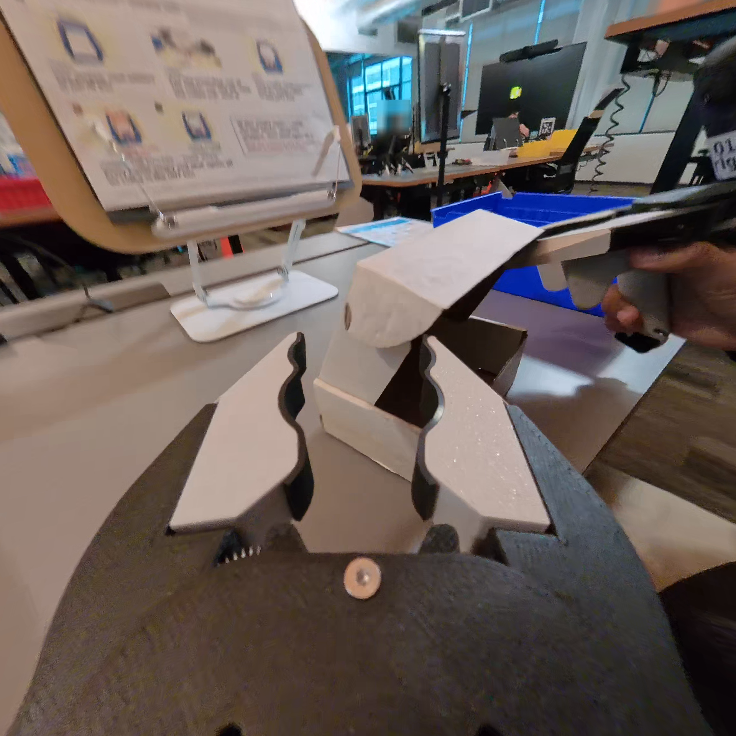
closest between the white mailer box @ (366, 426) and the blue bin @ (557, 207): The white mailer box
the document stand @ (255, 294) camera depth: 48 centimeters
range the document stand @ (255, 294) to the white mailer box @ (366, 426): 36 centimeters
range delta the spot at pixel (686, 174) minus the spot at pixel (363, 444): 184 centimeters
